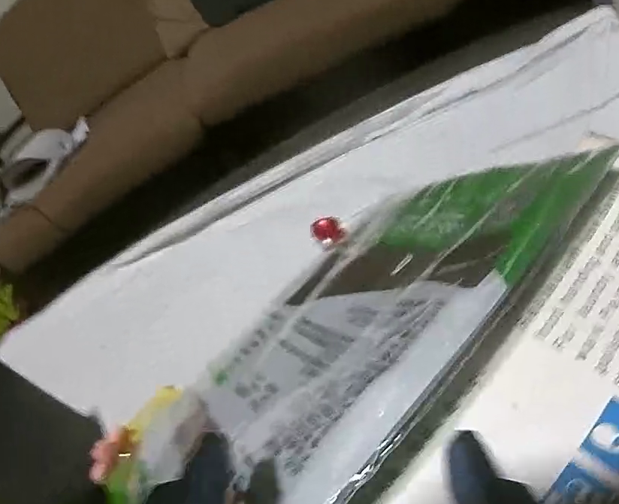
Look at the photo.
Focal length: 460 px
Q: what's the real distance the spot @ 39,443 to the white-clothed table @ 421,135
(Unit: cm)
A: 39.8
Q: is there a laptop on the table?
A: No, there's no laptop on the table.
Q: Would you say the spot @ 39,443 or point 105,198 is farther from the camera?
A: point 105,198
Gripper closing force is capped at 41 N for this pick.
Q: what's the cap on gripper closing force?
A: 41 N
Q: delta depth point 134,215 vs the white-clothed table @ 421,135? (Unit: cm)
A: 61.2
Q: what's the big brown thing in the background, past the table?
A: It's a brown sofa.
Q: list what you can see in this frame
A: A couch, a white-covered table, a clear plastic-wrapped package with green and dark printing, a small shiny red object, a printed sheet with a blue patch, something yellow and pink at the lower left, and dark blurry gripper tips.
